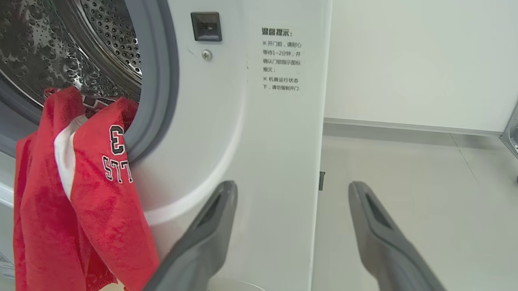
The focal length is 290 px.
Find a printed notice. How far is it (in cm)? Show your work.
Location: (282, 54)
Endpoints: (282, 28), (282, 91)
Span in pixels = 91 - 28 = 63 px
Real span ~ 4.4 cm
Depth = focal length * real span / span in pixels = 290 * 4.4 / 63 = 20.3 cm
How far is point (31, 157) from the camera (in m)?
0.296
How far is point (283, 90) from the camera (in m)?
0.217
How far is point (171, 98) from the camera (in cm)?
25.4
